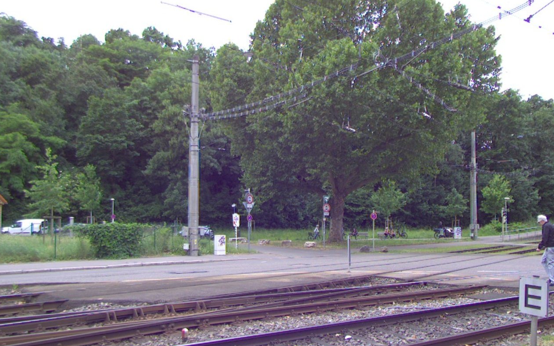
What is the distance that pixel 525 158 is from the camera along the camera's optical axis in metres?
61.4

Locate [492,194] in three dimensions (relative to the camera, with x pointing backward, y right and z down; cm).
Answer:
(-5384, 2677, 265)

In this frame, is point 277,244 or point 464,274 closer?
point 464,274

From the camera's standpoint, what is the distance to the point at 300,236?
132ft

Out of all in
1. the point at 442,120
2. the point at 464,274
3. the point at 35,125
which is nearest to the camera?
the point at 464,274

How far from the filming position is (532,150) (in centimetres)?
6215

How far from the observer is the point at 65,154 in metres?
56.3

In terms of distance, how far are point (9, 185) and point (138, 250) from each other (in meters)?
36.6

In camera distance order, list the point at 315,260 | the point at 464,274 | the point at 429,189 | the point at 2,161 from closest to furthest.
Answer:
the point at 464,274
the point at 315,260
the point at 2,161
the point at 429,189

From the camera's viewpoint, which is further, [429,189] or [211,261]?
[429,189]

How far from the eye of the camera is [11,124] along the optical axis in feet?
162

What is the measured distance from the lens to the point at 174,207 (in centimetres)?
4760

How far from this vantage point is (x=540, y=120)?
208ft

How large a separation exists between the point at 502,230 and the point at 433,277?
139ft

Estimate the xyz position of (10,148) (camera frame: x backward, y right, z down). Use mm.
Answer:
(-46771, -28999, -2570)

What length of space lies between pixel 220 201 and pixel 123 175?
14.9m

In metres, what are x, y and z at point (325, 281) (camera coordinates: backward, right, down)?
(-12.13, 1.38, 2.98)

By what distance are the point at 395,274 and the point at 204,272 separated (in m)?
6.04

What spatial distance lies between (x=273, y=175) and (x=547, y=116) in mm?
47300

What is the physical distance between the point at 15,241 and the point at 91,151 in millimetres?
30001

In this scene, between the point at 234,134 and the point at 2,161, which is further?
the point at 2,161

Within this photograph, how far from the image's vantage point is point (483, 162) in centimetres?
6129

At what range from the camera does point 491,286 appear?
36.9ft
